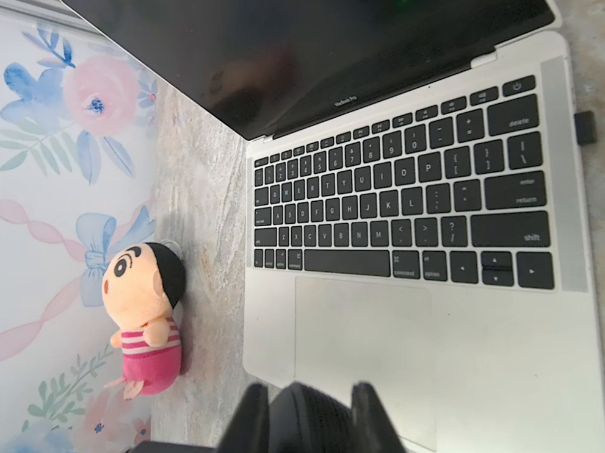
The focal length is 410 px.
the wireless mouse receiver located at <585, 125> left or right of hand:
Right
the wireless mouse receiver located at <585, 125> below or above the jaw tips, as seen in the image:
Above
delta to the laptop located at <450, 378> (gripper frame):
Right 7.9 cm, down 12.0 cm, forward 10.3 cm
